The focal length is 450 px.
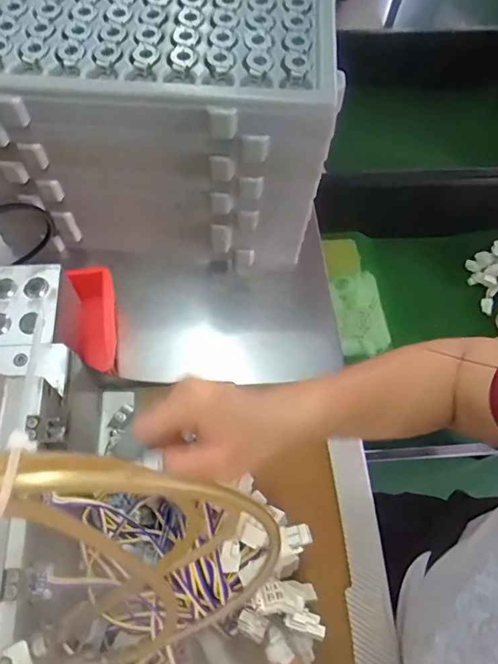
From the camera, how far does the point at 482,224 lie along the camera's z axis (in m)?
0.95

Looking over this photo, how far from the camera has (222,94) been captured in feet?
1.33

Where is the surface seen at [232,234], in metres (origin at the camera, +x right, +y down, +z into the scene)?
(-0.023, -0.118, 0.562)

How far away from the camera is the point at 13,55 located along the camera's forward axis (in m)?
0.43

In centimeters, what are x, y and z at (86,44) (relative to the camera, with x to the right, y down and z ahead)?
(-15.9, -27.7, 44.0)

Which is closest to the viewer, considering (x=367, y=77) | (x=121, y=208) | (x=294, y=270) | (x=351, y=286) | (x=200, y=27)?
(x=200, y=27)

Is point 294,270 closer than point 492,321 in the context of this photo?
Yes

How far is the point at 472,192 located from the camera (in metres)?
0.89

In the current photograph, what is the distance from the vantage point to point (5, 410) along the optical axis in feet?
0.92

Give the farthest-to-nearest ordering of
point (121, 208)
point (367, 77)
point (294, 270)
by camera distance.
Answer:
1. point (367, 77)
2. point (294, 270)
3. point (121, 208)

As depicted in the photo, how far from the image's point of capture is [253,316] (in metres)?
0.76

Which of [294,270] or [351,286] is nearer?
[294,270]

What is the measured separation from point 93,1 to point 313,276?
0.41 metres

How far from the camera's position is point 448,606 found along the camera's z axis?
0.27 meters

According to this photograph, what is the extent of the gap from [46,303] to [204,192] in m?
0.21

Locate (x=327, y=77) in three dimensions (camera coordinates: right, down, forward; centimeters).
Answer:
(6.7, -22.3, 41.8)

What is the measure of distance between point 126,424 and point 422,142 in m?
1.28

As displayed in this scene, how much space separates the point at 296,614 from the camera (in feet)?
1.09

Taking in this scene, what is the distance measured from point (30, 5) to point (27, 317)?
12.98 inches

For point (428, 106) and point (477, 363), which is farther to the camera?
point (428, 106)

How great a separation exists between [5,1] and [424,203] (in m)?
0.75

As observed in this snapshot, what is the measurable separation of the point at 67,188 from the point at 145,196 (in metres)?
0.09

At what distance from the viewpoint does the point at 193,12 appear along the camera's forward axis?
469 millimetres
